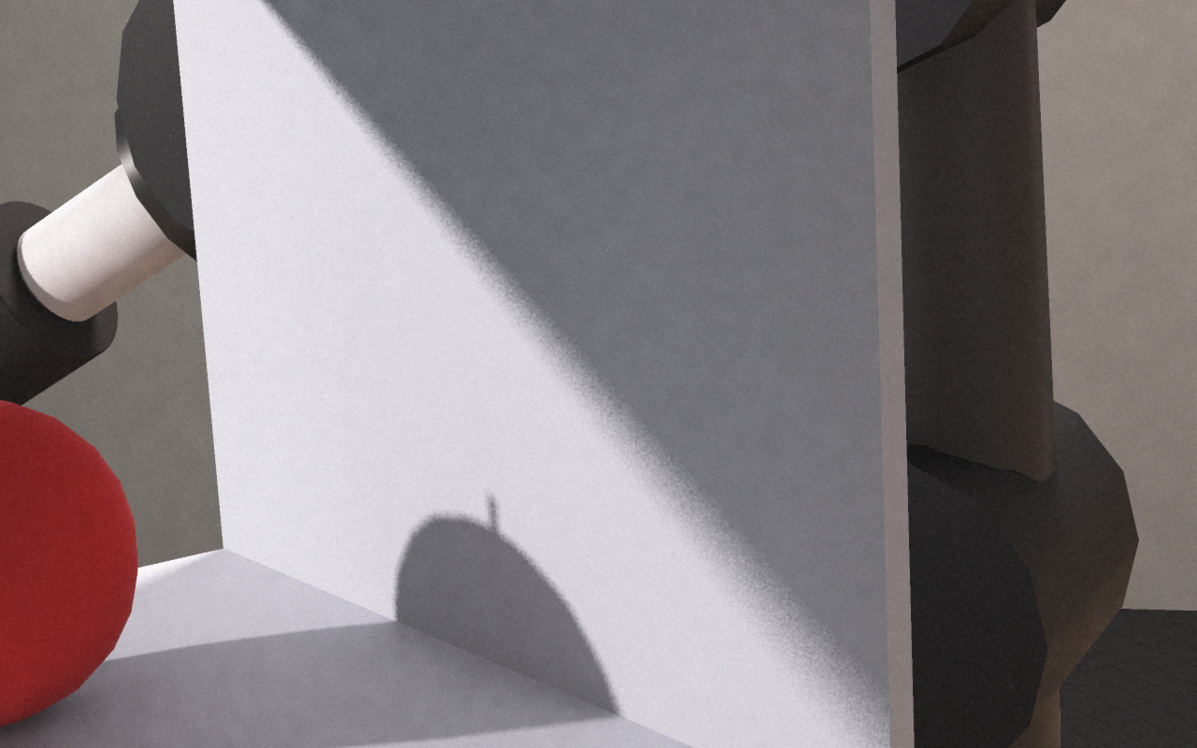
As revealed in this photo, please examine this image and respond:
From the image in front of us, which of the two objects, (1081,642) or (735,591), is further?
(1081,642)

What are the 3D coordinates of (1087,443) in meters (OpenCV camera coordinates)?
(0.157, 0.022, 0.684)

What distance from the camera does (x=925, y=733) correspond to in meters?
0.618

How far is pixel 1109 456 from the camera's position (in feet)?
2.269

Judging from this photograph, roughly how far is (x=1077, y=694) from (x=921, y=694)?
272.9cm

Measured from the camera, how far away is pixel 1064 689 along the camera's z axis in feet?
10.706

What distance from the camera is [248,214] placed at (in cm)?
56.5

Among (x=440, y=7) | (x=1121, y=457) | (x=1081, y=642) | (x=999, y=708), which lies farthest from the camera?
(x=1121, y=457)

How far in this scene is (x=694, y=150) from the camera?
40.9 centimetres

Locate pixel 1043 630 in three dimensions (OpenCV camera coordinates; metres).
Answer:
(0.124, 0.072, 0.595)

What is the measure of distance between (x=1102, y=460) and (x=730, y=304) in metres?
0.311

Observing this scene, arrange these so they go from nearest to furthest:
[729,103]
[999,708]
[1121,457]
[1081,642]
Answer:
1. [729,103]
2. [999,708]
3. [1081,642]
4. [1121,457]

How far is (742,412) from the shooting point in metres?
0.410

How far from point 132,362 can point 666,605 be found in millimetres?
3680

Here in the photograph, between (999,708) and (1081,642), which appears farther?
(1081,642)

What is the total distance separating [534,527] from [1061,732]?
9.010ft

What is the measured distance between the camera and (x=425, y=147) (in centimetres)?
48.8

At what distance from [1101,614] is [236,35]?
0.319 m

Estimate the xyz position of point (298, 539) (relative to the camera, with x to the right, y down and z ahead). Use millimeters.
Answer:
(-80, 44, 572)

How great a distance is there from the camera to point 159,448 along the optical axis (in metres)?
4.033

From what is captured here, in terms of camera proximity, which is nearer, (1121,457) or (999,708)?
(999,708)

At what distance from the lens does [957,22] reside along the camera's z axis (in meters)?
0.572
